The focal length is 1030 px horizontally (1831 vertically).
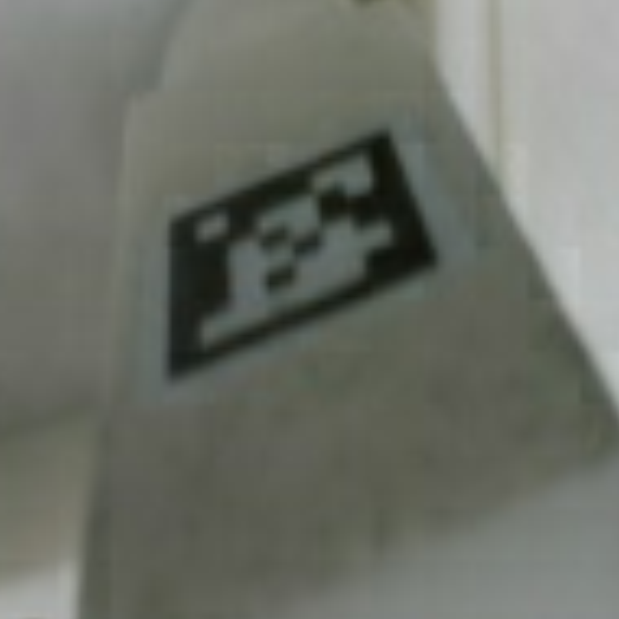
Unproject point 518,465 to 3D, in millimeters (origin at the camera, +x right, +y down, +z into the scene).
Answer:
(12, 5, 59)

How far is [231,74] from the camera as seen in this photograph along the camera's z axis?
114mm

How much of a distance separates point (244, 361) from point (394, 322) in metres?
0.011

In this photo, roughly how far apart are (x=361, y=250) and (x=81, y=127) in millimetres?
70

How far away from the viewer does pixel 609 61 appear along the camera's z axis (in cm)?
12.0

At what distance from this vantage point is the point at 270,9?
13.1 centimetres

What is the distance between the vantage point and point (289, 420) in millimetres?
68

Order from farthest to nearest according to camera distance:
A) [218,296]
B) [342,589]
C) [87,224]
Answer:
[87,224] → [218,296] → [342,589]

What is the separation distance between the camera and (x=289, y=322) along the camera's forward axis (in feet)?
0.248

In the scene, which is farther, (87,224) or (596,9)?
(87,224)

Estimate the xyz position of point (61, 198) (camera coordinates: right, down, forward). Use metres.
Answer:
(-0.034, -0.009, 0.141)

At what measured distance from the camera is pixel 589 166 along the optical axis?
4.81 inches

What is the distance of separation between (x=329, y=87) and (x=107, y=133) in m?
0.047

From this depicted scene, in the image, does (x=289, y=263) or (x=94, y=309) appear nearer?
(x=289, y=263)

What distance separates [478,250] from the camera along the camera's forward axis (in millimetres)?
75

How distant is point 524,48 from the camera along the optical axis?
118 mm

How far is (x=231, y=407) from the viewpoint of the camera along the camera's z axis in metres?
0.070

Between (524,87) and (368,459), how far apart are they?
0.063 m

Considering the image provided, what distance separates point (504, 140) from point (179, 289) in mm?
51

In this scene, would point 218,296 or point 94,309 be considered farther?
point 94,309

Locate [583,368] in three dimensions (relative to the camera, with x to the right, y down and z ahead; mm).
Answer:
(17, 2, 63)

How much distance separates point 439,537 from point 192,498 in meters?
0.016

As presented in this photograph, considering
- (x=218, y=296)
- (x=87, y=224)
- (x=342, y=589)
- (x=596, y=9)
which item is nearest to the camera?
(x=342, y=589)
